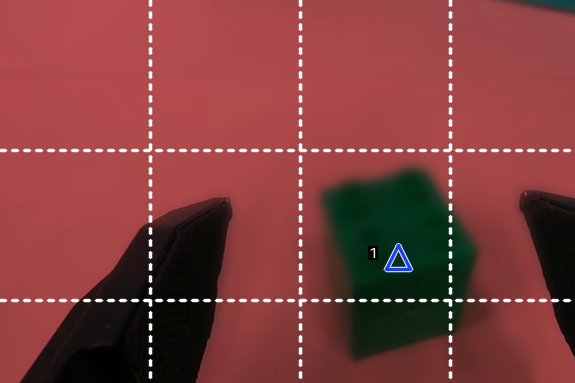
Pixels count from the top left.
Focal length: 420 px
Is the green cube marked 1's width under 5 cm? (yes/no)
yes
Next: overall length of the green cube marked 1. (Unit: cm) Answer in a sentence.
At its longest, the green cube marked 1 measures roughly 4.8 cm.
